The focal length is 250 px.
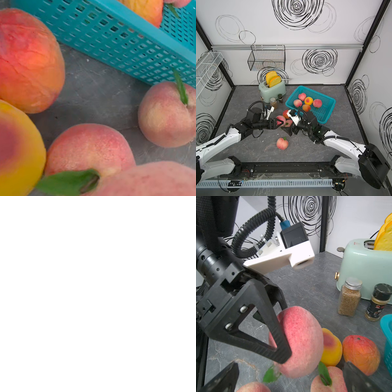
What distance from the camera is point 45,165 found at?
0.199 metres

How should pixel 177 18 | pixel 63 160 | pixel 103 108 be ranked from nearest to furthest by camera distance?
pixel 63 160 < pixel 103 108 < pixel 177 18

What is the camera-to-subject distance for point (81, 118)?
0.911 ft

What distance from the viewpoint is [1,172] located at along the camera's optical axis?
0.160 metres

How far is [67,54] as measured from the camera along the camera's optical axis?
0.981 ft

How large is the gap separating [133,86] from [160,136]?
8.4cm

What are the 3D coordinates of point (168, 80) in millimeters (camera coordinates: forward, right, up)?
(305, 87, 21)

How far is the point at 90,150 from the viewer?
19.4cm

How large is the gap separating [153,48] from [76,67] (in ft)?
0.301

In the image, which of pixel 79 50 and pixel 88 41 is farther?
pixel 79 50

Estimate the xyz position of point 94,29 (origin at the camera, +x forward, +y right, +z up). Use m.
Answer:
(0.251, -0.001, 0.058)

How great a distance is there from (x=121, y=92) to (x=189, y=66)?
3.62 inches

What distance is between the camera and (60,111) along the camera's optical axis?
269 millimetres

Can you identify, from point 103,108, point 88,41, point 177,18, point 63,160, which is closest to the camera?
point 63,160

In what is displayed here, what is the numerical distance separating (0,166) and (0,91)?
5.7cm

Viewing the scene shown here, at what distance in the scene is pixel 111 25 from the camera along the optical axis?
0.775ft

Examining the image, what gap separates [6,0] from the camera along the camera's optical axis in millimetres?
286

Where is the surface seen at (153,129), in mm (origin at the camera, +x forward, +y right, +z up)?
(268, 61, -32)

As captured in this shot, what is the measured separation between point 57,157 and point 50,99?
53 mm

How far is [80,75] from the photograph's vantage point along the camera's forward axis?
0.973ft

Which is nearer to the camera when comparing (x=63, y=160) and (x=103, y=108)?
(x=63, y=160)

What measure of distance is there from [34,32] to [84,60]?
0.354 ft

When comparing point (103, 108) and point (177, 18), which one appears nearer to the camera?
point (103, 108)
